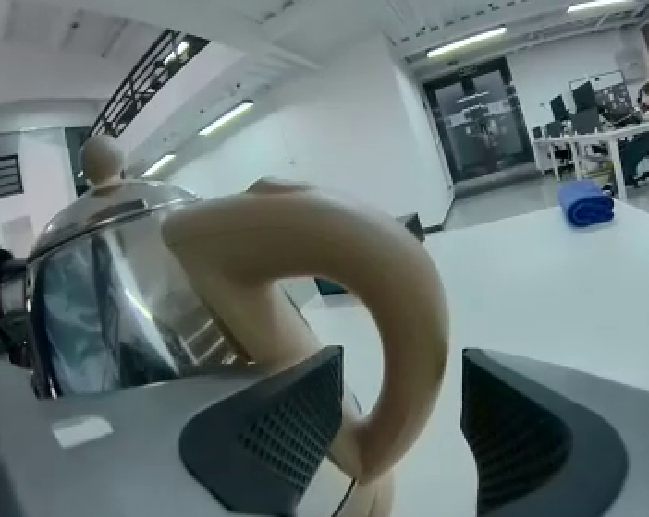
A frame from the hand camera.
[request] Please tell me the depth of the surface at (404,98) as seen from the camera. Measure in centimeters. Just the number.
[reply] 305.5
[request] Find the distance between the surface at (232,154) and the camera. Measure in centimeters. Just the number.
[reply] 468.5
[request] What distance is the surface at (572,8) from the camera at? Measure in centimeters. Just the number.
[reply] 180.7
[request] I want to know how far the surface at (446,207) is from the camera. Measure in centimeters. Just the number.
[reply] 377.7
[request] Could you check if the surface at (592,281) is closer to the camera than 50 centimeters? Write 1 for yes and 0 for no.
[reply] 1
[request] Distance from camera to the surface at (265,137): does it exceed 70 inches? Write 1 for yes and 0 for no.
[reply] 1
